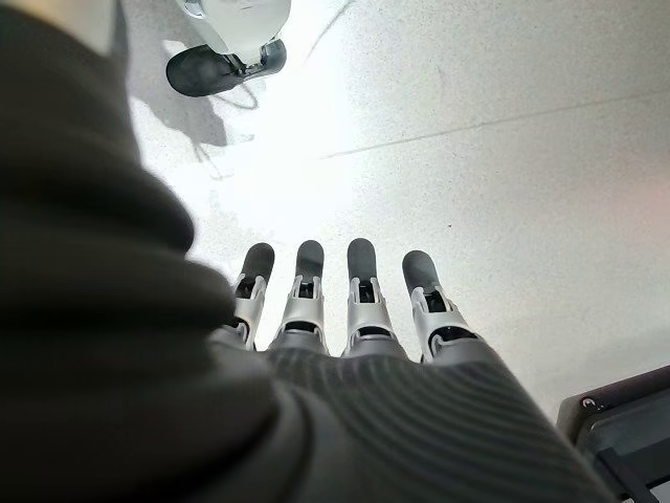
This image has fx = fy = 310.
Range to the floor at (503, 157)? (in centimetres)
59.2 cm
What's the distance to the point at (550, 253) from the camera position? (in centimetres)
68.2 cm
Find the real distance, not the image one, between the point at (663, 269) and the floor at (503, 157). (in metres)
0.573 m
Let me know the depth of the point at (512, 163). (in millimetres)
599 mm
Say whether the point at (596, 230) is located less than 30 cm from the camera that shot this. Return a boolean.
false
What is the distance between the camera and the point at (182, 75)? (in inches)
17.4 in
